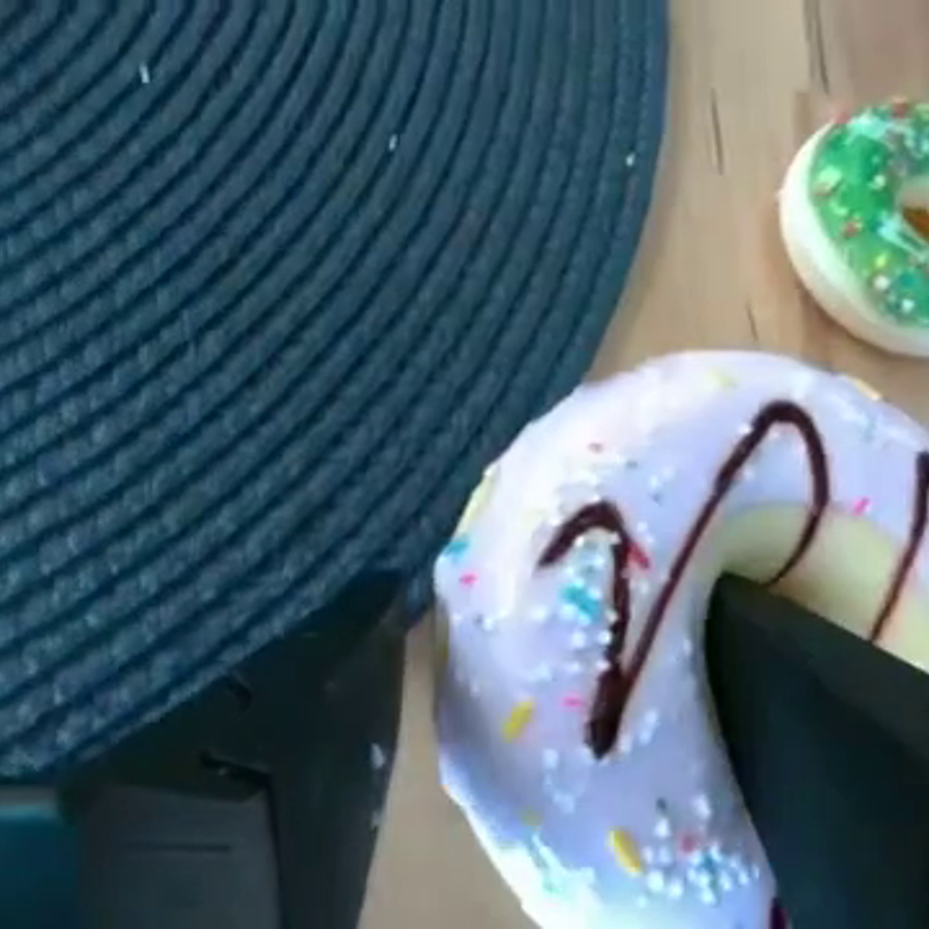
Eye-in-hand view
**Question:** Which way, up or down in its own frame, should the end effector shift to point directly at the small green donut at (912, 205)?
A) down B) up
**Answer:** B

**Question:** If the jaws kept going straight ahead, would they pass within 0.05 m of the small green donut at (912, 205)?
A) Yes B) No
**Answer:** B

